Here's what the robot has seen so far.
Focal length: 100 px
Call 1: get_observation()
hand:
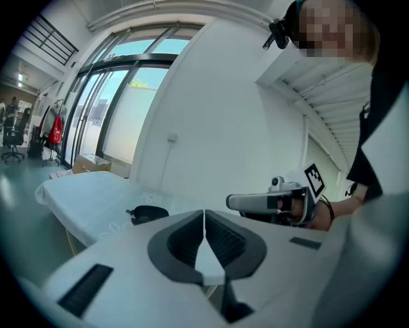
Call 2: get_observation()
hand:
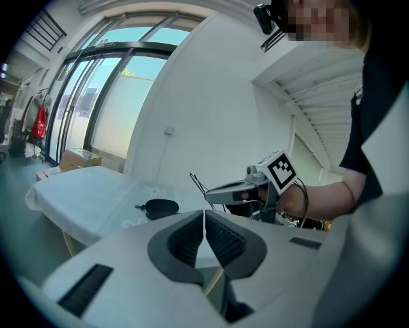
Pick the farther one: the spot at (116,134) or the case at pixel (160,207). spot at (116,134)
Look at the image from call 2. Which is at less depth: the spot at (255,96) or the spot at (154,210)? spot at (154,210)
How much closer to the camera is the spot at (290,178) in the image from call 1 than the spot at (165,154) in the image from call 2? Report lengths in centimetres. 83.9
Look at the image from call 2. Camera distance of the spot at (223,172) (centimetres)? 116.3
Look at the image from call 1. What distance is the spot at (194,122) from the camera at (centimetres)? 101.2
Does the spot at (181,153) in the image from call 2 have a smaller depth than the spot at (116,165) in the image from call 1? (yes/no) Yes.
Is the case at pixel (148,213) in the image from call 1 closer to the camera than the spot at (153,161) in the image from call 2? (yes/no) Yes.
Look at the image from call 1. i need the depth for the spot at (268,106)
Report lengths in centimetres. 110.6
